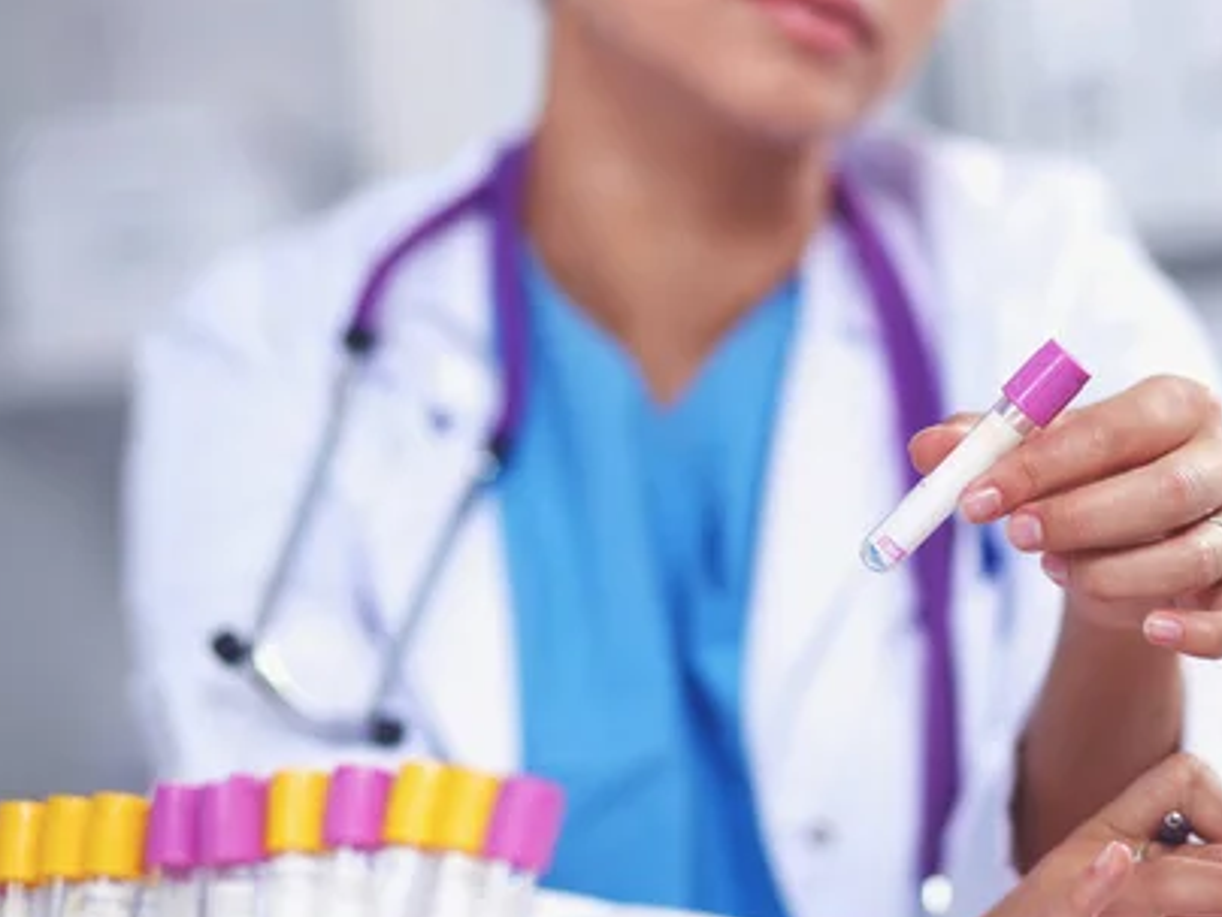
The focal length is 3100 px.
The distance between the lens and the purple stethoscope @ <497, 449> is 4.1 feet.
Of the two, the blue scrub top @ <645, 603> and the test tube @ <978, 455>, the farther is the blue scrub top.
